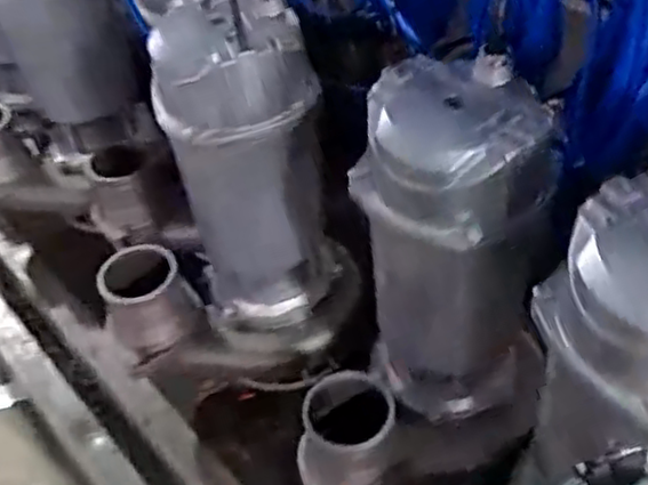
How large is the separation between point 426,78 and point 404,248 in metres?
0.124

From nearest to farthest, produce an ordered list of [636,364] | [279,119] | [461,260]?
[636,364], [461,260], [279,119]

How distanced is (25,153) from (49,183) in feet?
0.148

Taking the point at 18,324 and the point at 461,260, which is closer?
the point at 461,260

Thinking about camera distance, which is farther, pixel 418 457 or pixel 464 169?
pixel 418 457

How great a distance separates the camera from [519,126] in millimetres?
503

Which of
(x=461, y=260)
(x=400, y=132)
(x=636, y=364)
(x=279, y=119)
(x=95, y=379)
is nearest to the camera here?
(x=636, y=364)

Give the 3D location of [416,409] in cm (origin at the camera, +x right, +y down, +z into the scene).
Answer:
(8.3, 14.8, 69.6)

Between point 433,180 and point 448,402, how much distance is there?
0.261 m

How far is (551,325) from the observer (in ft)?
1.546

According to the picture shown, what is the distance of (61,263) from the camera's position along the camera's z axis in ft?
3.439

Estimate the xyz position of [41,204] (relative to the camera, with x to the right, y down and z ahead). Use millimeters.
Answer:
(-354, -47, 1016)

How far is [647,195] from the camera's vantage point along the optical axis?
44.6cm

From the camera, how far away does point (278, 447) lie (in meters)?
0.802

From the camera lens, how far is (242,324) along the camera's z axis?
79.3 centimetres

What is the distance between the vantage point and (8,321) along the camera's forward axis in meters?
0.976

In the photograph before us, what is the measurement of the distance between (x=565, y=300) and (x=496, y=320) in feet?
0.442

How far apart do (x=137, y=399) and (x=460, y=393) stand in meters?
0.376

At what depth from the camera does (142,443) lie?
0.815 meters

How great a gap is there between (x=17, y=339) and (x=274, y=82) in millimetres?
510

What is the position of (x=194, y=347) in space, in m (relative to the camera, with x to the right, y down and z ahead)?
(-0.122, 0.101, 0.762)

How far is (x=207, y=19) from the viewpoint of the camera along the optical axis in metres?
0.642

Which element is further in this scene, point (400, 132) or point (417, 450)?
point (417, 450)
